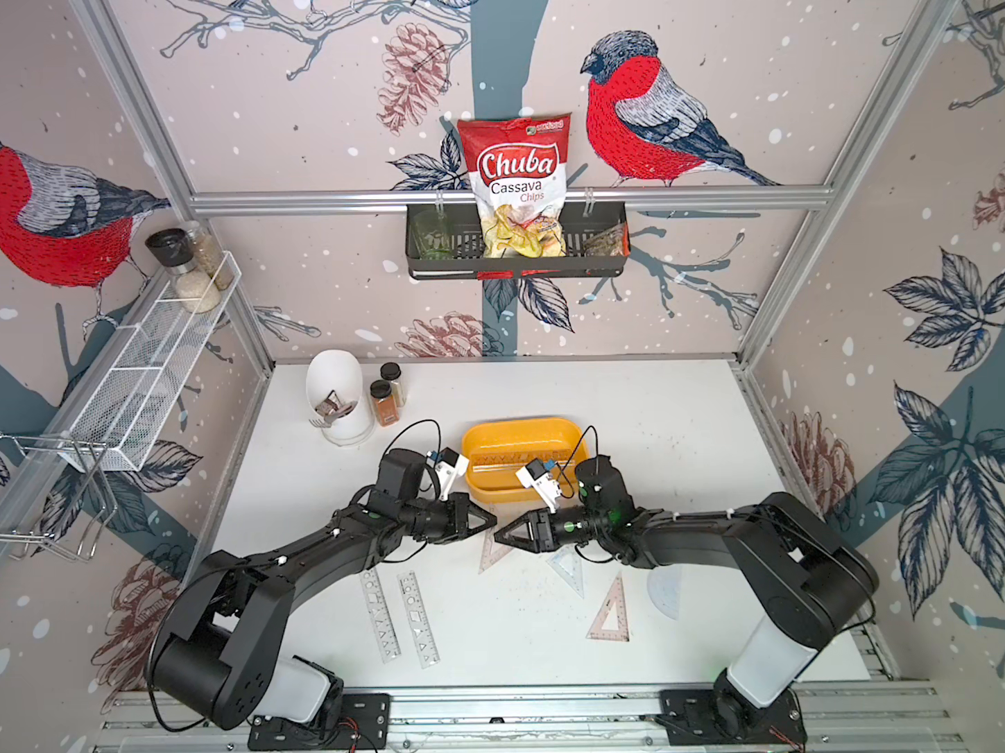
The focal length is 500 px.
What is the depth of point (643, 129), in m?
0.888
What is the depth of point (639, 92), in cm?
84.1
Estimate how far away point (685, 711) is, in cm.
74.6
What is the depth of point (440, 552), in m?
0.917
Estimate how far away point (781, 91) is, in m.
0.837
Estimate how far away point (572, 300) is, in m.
1.187
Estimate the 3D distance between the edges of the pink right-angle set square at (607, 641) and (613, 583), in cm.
9.4
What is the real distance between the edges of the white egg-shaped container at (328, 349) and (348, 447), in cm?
21.0
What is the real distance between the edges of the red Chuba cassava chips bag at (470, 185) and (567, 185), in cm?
16.3
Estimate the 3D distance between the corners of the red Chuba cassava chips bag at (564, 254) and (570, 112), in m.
0.220
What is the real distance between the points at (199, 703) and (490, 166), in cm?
78.7
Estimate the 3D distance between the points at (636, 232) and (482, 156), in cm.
40.2
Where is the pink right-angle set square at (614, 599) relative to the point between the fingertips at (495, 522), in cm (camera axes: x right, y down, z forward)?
20.5, 13.7, 2.4
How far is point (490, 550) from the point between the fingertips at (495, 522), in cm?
4.6
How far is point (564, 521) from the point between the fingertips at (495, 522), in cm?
11.9
